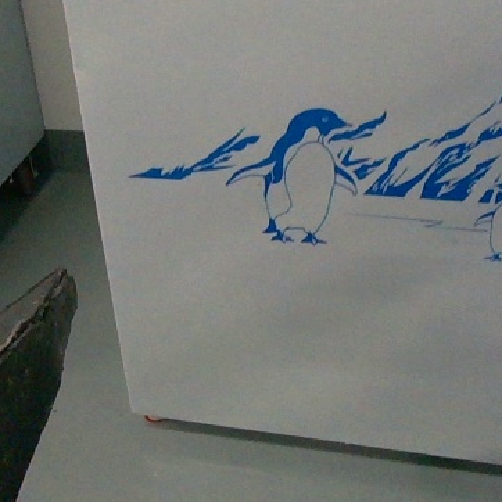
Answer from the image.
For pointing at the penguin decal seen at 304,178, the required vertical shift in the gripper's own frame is down.
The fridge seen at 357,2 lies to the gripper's right.
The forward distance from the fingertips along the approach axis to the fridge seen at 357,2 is 29.7 cm.
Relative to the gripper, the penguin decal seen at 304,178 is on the right.
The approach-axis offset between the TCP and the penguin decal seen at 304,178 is 30.3 cm.
